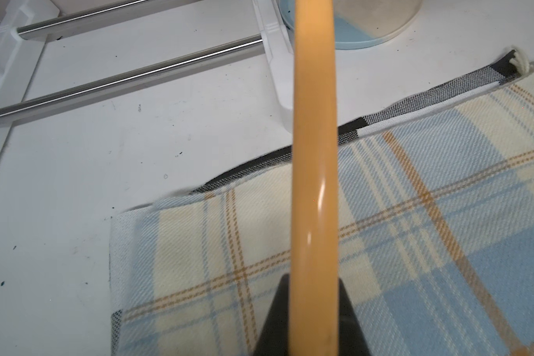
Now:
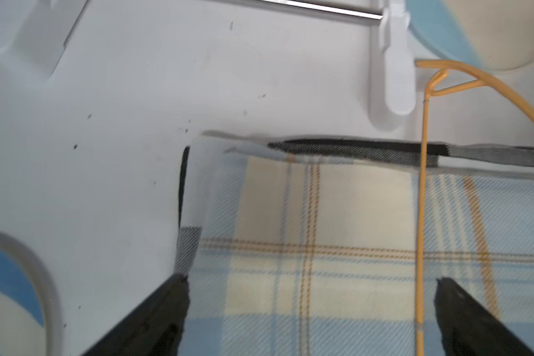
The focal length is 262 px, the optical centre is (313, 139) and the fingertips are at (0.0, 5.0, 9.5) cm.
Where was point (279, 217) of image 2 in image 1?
[200, 256]
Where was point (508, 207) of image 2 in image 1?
[433, 142]
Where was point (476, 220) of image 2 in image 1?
[407, 166]
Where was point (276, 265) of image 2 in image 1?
[208, 307]
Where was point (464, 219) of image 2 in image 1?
[395, 170]
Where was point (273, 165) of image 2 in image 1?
[188, 209]
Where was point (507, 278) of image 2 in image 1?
[456, 208]
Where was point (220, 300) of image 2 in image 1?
out of view
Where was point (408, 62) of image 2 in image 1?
[292, 62]
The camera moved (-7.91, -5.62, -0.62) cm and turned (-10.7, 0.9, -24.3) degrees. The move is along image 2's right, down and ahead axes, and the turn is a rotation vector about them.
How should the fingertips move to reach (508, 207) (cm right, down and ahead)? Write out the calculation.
Match in image 1: (433, 142)
Lens distortion: small
Without the rotation = (433, 142) rotated by (10.7, -0.9, 24.3) degrees = (426, 143)
Shift in x = 426 − 508 = -82 px
Pixels from centre = 426 − 313 = 113 px
Depth = (focal length × move right − pixels from centre × move ahead) / shift = (262 × (-7.91) − 113 × (-0.62)) / (-82) = (-2072.42 − (-70.06)) / (-82) = -2002.36 / (-82) = 24.4 cm
Right of the camera ≈ 18.2 cm
Down from the camera ≈ 6.0 cm
Offset = (right, down, depth) − fingertips = (18.2, 6.0, 24.4) − (0.0, 5.0, 9.5) = (18.2, 1.0, 14.9) cm
Between the fingers? no
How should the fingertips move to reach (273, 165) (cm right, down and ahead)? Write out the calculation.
Match in image 1: (188, 209)
Lens distortion: small
Without the rotation = (188, 209) rotated by (10.7, -0.9, 24.3) degrees = (177, 103)
Shift in x = 177 − 273 = -96 px
Pixels from centre = 177 − 313 = -136 px
Depth = (focal length × move right − pixels from centre × move ahead) / shift = (262 × (-7.91) − (-136) × (-0.62)) / (-96) = (-2072.42 − 84.32) / (-96) = -2156.74 / (-96) = 22.5 cm
Right of the camera = (x − centre x) × depth / focal length = (273 − 313) × 22.5 / 262 = -3.4 cm
Down from the camera = (y − centre y) × depth / focal length = (165 − 139) × 22.5 / 262 = 2.2 cm
Offset = (right, down, depth) − fingertips = (-3.4, 2.2, 22.5) − (0.0, 5.0, 9.5) = (-3.4, -2.8, 13.0) cm
Between the fingers? no
